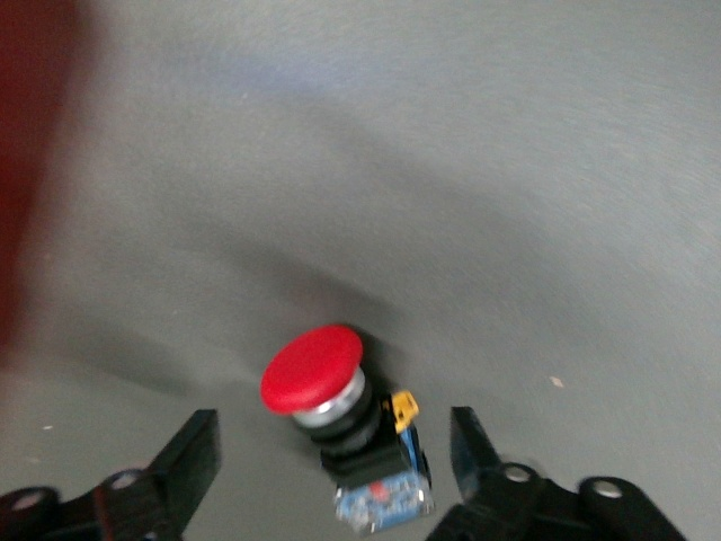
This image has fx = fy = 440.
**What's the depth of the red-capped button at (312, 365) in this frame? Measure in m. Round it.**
That's 0.14 m.

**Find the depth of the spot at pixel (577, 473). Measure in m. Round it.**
0.20 m, roughly.

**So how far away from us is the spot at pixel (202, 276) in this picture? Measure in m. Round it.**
Depth: 0.16 m.

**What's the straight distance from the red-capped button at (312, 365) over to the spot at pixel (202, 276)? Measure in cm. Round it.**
Around 5 cm, point to point.

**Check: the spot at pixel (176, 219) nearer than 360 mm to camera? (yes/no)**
Yes.

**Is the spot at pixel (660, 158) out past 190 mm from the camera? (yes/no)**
No.

